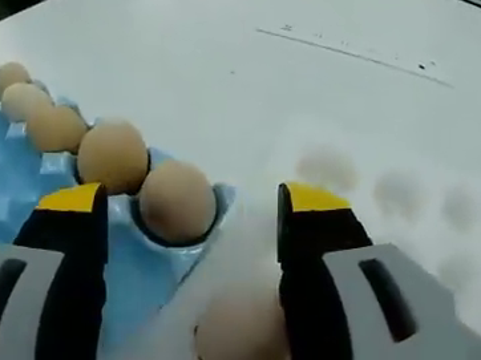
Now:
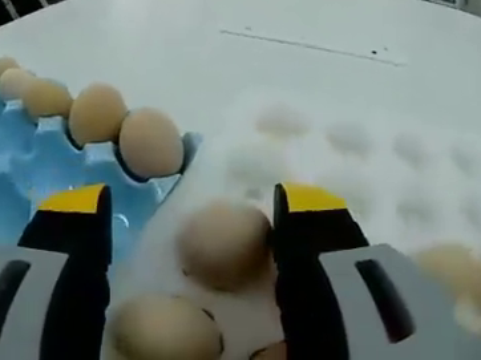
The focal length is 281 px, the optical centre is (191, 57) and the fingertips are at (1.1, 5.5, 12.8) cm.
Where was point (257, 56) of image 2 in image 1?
[295, 66]
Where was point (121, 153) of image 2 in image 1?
[139, 208]
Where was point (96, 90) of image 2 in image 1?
[108, 131]
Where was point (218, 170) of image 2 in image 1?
[250, 240]
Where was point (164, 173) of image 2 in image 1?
[188, 236]
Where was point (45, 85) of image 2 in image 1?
[52, 112]
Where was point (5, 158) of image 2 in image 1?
[5, 202]
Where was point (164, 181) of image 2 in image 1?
[187, 251]
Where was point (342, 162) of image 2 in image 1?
[389, 223]
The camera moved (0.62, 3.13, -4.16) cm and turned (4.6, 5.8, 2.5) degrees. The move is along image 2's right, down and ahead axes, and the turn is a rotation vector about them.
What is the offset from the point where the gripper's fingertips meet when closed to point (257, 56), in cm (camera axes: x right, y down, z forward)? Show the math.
Match in image 1: (295, 66)
Lens distortion: small
Without the rotation = (295, 66) rotated by (-4.6, -5.8, -2.5) degrees = (265, 84)
Disparity in y = 84 − 56 = 28 px
Pixels from centre = 84 − 57 = 27 px
Depth = (focal length × move down − pixels from centre × move ahead) / disparity = (281 × 3.13 − 27 × (-4.16)) / 28 = (879.53 − (-112.32)) / 28 = 991.85 / 28 = 35.4 cm
Right of the camera = (x − centre x) × depth / focal length = (257 − 191) × 35.4 / 281 = 8.3 cm
Down from the camera = (y − centre y) × depth / focal length = (56 − 57) × 35.4 / 281 = -0.1 cm
Offset = (right, down, depth) − fingertips = (8.3, -0.1, 35.4) − (1.1, 5.5, 12.8) = (7.2, -5.6, 22.6) cm
Is that point where the fingertips would close? no
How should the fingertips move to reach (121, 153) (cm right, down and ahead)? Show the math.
Match in image 1: (139, 208)
Lens distortion: too large to triangulate
Depth ≈ 15.9 cm
Right of the camera ≈ -4.2 cm
Down from the camera ≈ 5.8 cm
Offset = (right, down, depth) − fingertips = (-4.2, 5.8, 15.9) − (1.1, 5.5, 12.8) = (-5.3, 0.3, 3.1) cm
Is that point where the fingertips would close? no
